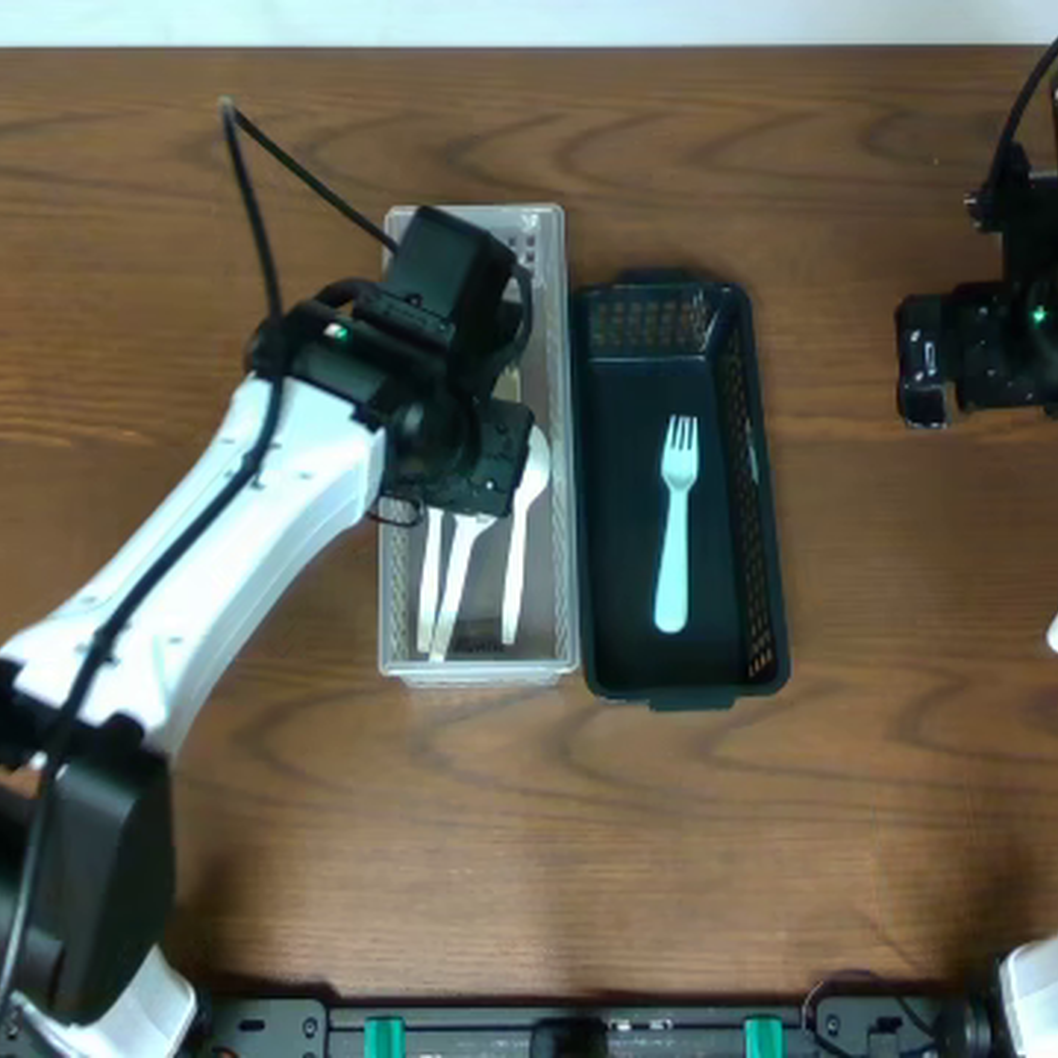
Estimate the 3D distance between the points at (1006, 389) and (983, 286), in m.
0.054
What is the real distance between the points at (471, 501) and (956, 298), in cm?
27.1
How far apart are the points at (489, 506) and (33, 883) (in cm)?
35.5
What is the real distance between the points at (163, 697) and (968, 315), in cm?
43.9
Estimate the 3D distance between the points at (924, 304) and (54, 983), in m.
0.515
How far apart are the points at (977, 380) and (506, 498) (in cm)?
24.8
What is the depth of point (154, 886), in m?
0.478
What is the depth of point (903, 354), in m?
0.687
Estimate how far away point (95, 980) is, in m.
0.459
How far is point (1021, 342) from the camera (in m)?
0.647
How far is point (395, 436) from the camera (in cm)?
57.6
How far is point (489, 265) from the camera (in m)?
0.648
